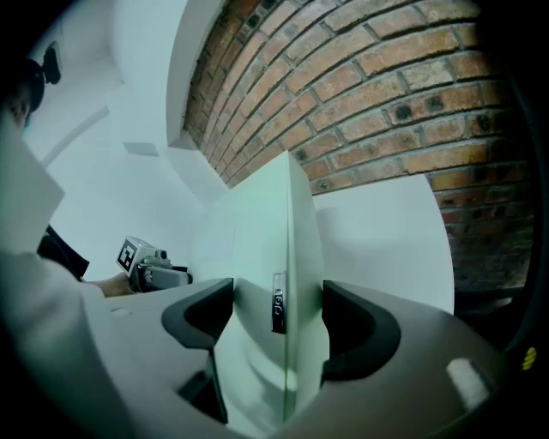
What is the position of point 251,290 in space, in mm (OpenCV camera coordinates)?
(-22, 63, 101)

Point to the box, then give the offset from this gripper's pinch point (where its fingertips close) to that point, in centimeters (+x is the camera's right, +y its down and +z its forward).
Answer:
(287, 231), offset (1.5, -4.2, -0.5)

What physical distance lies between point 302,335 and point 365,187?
366 mm

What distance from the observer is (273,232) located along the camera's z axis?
108 mm

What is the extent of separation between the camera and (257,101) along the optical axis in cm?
31.9

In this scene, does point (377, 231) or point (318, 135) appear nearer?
point (377, 231)

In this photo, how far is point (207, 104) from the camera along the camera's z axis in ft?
1.355

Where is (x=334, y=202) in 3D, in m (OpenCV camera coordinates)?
(0.165, -0.040, 0.351)

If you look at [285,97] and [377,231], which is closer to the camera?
[377,231]

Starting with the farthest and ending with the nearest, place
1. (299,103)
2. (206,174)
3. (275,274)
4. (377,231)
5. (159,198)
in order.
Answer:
1. (206,174)
2. (159,198)
3. (299,103)
4. (377,231)
5. (275,274)

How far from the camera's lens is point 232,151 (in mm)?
543

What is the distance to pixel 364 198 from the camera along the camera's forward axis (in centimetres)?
28.7

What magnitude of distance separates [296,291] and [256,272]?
0.038m

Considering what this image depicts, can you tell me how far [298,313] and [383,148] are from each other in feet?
1.174

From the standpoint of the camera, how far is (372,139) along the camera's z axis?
23.3cm

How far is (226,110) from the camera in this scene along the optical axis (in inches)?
15.64

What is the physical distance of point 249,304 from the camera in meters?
0.098

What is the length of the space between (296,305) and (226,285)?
60 millimetres
